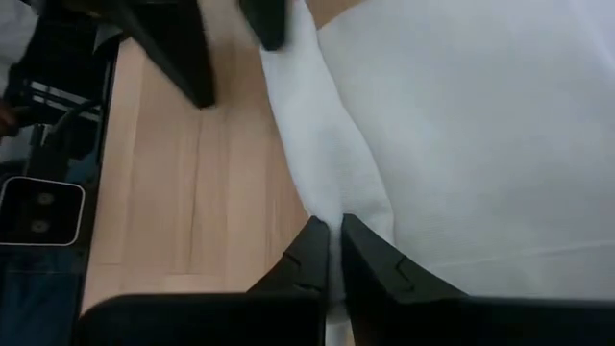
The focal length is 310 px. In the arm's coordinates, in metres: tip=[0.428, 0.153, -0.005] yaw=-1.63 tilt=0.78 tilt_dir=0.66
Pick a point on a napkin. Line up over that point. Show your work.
Napkin: at (357, 208)
Where the gripper would land: (342, 227)
Offset right in the picture ≈ 0.006 m
Offset up in the picture ≈ 0.006 m
Picture right, in the arm's axes = (cos(yaw), sin(yaw)) = (cos(-1.63), sin(-1.63)) = (-0.059, -0.998)
Picture up, in the arm's axes = (-sin(yaw), cos(yaw)) = (0.998, -0.059)
Move = offset right × picture right + offset up × picture up = 0.006 × (-0.059, -0.998) + 0.006 × (0.998, -0.059) = (0.006, -0.006) m
Target = tip + move = (0.428, 0.153) + (0.006, -0.006) = (0.434, 0.147) m
Distance to move = √(0.006² + (-0.006)²) = 0.008 m
Lined up to begin with (within 0.02 m)? 0.008 < 0.02, so yes
